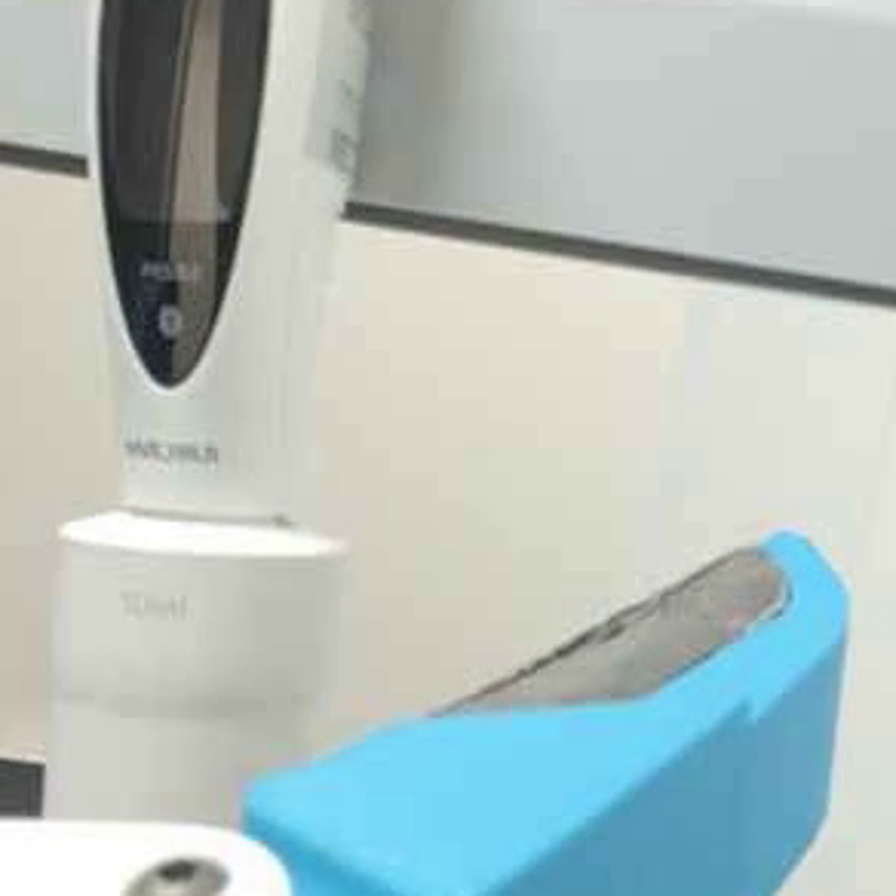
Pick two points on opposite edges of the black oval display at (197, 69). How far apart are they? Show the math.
Actual span ≈ 2.0 cm
Edge pixels: (102, 63), (261, 74)
Span in pixels = √((261 - 102)² + (74 - 63)²) = 159 px
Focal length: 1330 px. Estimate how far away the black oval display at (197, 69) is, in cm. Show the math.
Distance from the camera = focal length × actual span / span in pixels = 1330 × 2.0 / 159 = 16.7 cm
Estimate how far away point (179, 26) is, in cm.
16.4
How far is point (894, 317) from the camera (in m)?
0.338
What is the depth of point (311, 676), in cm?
17.0
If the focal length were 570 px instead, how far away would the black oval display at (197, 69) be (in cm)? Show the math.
Distance from the camera = focal length × actual span / span in pixels = 570 × 2.0 / 159 = 7.2 cm
